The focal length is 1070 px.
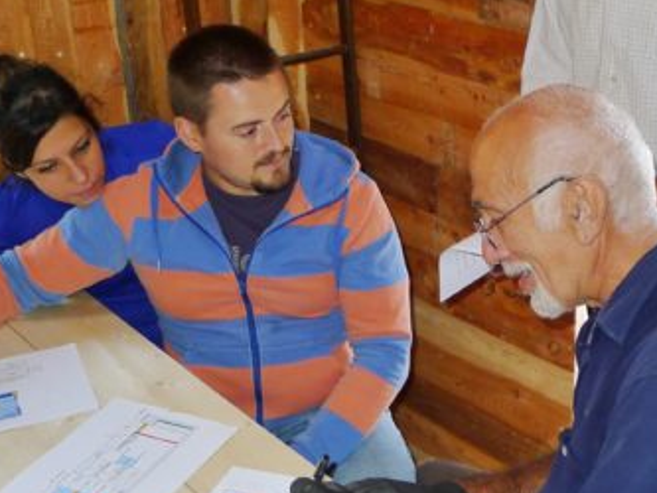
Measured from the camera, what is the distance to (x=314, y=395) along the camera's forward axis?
2185 millimetres

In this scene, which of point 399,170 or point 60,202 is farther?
point 399,170

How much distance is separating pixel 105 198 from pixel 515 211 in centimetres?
107

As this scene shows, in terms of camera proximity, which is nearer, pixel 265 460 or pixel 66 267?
pixel 265 460

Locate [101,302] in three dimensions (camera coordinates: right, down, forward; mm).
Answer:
(-474, 118, 2366)

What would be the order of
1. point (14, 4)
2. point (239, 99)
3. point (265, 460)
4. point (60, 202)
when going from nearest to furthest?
point (265, 460) < point (239, 99) < point (60, 202) < point (14, 4)

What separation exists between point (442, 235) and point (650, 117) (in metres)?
1.17

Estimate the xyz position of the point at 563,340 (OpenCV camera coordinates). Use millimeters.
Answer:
(619, 249, 2767)

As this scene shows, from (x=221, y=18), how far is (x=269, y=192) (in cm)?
148

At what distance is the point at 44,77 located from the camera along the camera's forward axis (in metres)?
2.34

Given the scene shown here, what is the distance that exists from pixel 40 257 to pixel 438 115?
4.04ft

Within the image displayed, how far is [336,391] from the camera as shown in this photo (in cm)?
204

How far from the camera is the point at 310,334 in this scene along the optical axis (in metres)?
2.15

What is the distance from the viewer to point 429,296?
10.8 ft

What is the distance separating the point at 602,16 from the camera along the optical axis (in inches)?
81.8

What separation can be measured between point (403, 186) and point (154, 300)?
1196 mm

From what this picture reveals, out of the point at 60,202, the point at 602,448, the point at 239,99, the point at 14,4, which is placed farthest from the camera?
the point at 14,4

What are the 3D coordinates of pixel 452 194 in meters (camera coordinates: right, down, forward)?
(0.36, -0.15, 3.03)

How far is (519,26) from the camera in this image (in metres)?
2.61

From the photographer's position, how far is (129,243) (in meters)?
2.17

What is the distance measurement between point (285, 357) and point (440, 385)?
4.12 ft

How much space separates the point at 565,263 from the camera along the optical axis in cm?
135

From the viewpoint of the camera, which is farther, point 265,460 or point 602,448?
point 265,460
